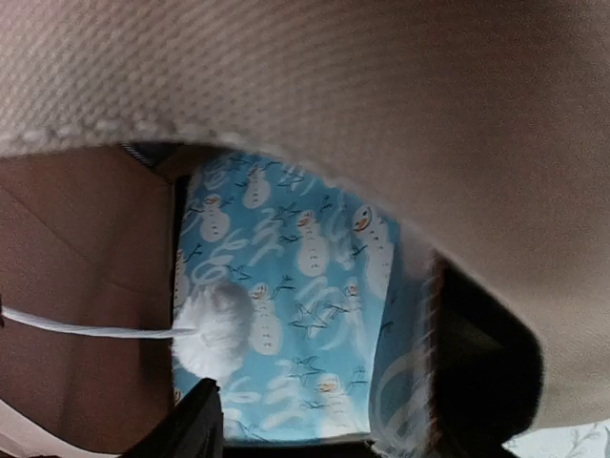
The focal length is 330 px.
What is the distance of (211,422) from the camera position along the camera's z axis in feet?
0.279

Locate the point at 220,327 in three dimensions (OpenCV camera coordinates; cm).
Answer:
(-7.6, 8.8, 27.0)

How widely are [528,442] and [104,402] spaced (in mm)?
318

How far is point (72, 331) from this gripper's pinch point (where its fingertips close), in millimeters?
212

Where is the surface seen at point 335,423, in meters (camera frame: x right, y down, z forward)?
(0.020, 0.140, 0.204)

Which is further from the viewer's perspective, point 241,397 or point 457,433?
point 241,397

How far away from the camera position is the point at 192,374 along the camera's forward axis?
271 millimetres

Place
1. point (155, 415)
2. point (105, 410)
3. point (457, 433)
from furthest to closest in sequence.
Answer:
point (155, 415) → point (105, 410) → point (457, 433)

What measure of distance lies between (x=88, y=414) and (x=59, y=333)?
0.065m

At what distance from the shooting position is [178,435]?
0.063 meters

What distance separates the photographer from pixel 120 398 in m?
0.218

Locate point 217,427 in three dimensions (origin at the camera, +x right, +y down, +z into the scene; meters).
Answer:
(-0.029, 0.066, 0.090)

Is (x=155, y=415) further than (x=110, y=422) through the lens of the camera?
Yes

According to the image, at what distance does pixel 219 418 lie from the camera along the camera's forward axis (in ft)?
0.303

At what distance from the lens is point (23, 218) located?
0.667 ft

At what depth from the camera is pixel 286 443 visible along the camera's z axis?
0.209 metres

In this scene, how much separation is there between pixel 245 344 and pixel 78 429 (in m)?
0.157

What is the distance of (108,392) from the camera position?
0.208 m

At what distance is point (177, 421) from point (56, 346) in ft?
0.610

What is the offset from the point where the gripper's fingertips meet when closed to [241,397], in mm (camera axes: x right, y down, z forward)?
(-55, 87, 145)

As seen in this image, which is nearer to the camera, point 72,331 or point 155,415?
point 72,331

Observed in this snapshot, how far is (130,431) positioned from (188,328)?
11.4cm

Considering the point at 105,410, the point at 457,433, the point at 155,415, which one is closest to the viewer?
the point at 457,433

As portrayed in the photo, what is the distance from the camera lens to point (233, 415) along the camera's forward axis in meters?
0.235

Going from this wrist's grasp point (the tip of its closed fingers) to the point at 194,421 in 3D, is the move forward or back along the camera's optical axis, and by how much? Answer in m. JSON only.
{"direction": "back", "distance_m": 0.021}

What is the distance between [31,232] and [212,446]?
0.249m

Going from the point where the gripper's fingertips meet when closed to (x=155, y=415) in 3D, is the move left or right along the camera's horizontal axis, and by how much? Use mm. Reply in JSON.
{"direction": "left", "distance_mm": 144}
